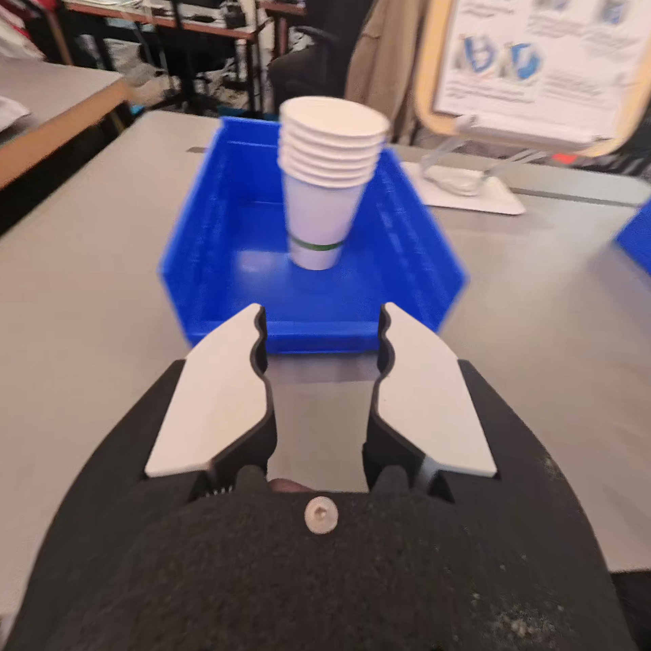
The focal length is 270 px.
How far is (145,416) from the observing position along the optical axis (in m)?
0.072

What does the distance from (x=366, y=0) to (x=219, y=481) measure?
1.852 metres

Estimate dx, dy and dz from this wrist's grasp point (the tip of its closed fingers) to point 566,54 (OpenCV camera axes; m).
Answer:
(0.314, -0.343, 0.212)

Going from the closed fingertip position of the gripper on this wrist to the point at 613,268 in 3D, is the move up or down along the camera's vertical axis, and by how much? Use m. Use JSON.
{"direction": "up", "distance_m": 0.082}

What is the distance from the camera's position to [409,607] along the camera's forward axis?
0.039m

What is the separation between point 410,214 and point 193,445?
0.292m

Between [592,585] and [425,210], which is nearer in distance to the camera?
[592,585]

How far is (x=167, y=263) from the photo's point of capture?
0.176m

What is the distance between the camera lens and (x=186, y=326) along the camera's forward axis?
0.200 metres

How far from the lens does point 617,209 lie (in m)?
0.585

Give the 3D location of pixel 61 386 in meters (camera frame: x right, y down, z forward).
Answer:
(-0.210, 0.049, 0.217)

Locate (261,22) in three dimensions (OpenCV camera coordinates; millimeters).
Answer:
(-455, -2154, 1944)

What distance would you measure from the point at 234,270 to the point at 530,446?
31.4 cm

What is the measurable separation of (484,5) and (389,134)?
1354 millimetres

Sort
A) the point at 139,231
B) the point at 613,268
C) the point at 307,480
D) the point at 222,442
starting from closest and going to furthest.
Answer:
the point at 222,442 < the point at 307,480 < the point at 139,231 < the point at 613,268

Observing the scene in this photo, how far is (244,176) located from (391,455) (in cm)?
41.8

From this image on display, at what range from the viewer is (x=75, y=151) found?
1.514 ft

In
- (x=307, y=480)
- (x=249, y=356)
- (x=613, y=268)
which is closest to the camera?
(x=249, y=356)

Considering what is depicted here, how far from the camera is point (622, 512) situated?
0.215m

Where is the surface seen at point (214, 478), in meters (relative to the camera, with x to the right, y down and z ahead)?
(-0.025, 0.035, 0.062)

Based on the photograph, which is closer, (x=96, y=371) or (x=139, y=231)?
(x=96, y=371)

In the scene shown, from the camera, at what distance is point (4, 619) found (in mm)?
145

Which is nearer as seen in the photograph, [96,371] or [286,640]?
[286,640]

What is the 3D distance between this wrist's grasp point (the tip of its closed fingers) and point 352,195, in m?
0.170

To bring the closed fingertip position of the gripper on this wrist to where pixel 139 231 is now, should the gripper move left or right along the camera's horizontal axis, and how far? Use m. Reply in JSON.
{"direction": "left", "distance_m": 0.230}

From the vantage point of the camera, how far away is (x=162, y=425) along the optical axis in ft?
0.228

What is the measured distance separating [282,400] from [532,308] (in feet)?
1.102
